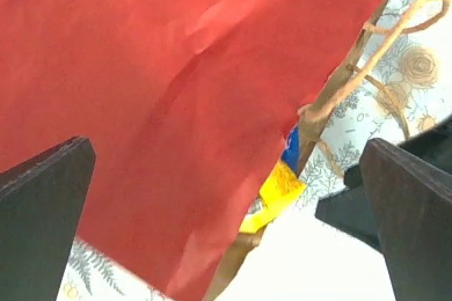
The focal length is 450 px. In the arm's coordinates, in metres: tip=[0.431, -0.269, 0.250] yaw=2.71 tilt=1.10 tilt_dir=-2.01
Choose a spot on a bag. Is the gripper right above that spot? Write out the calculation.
Bag: pixel (132, 12)
Spot straight below the gripper: (225, 163)
Offset right in the image ≈ -0.059 m
Offset up in the image ≈ 0.097 m
Image right, in the arm's axes = (cos(yaw), sin(yaw)) = (cos(2.71), sin(2.71)) = (-0.908, 0.418)
Image up, in the arm's axes = (-sin(yaw), cos(yaw)) = (-0.418, -0.908)
Move = offset right × image right + offset up × image up = -0.059 × (-0.908, 0.418) + 0.097 × (-0.418, -0.908) = (0.013, -0.113) m
Goal = tip + move = (0.431, -0.269) + (0.013, -0.113) = (0.444, -0.382) m
Length of the move = √(0.013² + (-0.113)²) = 0.114 m
Lined up (within 0.02 m)? 0.114 ≥ 0.02, so no
